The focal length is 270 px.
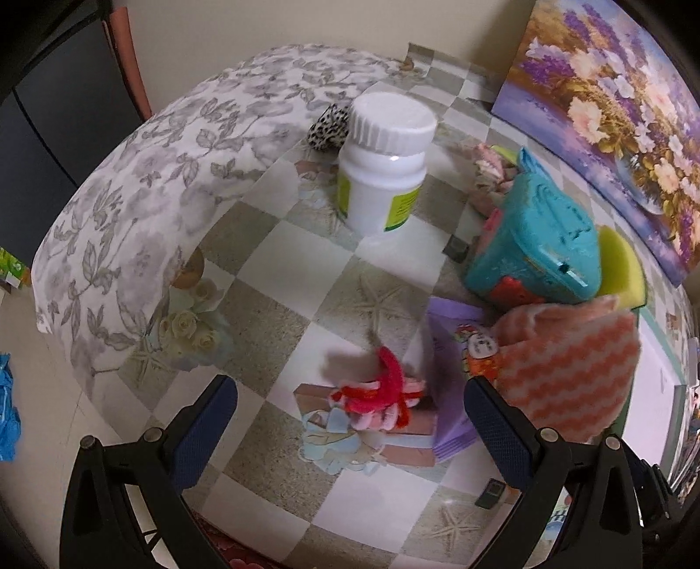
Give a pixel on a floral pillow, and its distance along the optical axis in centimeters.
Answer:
[131, 197], 21.3 centimeters

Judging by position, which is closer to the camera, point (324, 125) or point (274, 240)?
point (274, 240)

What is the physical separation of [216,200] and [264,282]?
102 mm

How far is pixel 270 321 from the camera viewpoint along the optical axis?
0.586 feet

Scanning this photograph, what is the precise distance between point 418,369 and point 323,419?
0.234 ft

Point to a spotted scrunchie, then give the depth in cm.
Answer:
[328,127], 22.2 cm

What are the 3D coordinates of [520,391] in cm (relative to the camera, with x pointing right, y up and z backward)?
(11.3, -6.0, -14.4)

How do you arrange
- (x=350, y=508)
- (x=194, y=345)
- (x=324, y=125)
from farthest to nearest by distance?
(x=324, y=125), (x=194, y=345), (x=350, y=508)

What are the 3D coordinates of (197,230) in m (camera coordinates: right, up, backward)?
(-0.131, 0.061, -0.201)

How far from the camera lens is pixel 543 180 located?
0.14 m

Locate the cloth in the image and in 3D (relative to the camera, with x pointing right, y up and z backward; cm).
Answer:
[569,368], at (13.3, -4.1, -11.7)

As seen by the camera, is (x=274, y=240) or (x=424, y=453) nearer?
(x=424, y=453)

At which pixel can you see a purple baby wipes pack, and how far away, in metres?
[446,350], 0.148 metres

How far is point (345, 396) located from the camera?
143mm

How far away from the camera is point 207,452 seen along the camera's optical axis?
73 millimetres

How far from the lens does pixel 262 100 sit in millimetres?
280

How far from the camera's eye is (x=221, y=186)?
219 mm

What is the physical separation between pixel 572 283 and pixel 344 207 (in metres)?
0.16

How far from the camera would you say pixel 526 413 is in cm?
14.0

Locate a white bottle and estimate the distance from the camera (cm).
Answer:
(385, 166), 13.7 cm

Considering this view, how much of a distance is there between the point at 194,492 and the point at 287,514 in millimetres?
69

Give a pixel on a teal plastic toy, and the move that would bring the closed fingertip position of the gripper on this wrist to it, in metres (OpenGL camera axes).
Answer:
[534,237], offset (0.102, 0.070, 0.012)

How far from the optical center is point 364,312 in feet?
0.61
